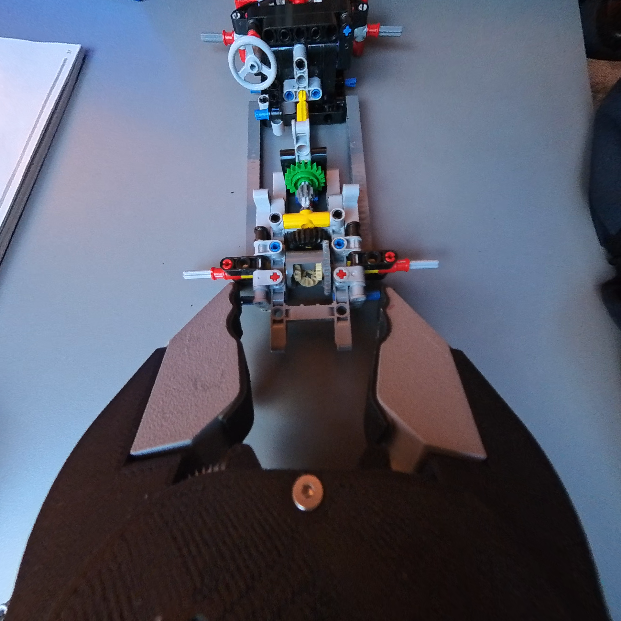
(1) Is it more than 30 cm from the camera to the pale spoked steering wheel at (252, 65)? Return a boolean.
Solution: False
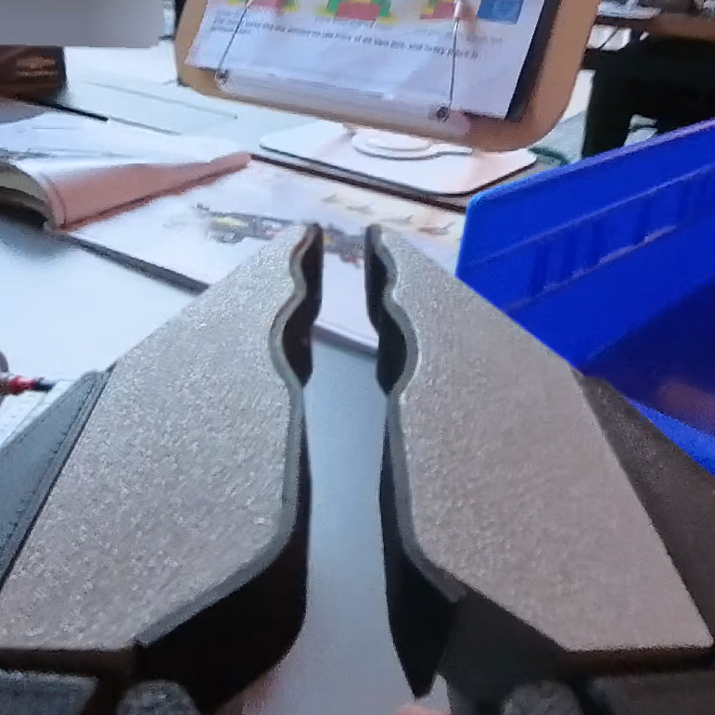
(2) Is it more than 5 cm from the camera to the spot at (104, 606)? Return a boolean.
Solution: True
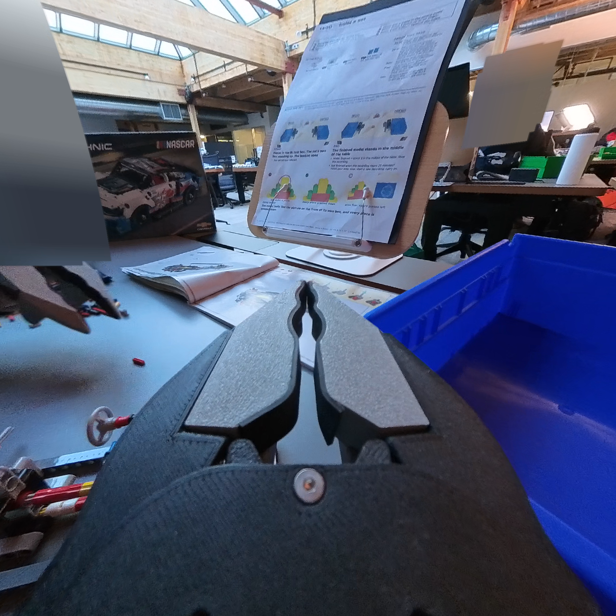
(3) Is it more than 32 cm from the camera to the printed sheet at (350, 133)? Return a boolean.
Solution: True
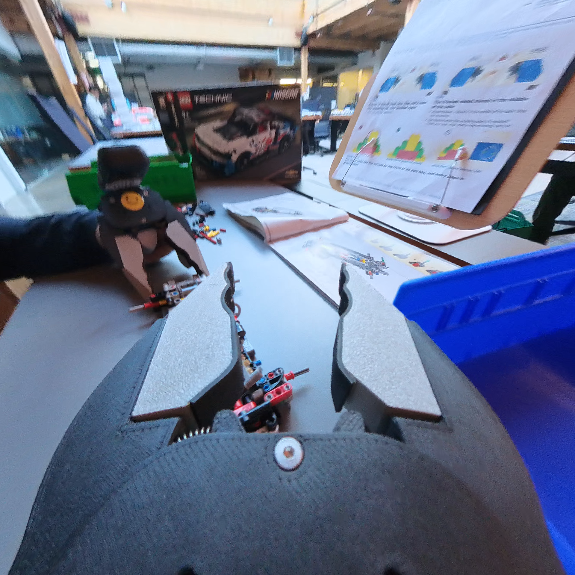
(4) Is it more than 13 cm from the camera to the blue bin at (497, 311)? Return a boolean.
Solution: True
